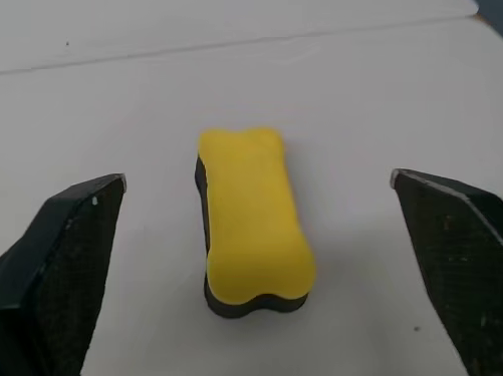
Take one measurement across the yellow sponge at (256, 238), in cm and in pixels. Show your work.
Real span ~ 7.1 cm
Edge pixels: (247, 129), (262, 308)
Span in pixels = sqrt((262 - 247)**2 + (308 - 129)**2) = 180 px
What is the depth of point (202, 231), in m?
0.155
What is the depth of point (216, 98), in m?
0.208
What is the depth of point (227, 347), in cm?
12.8
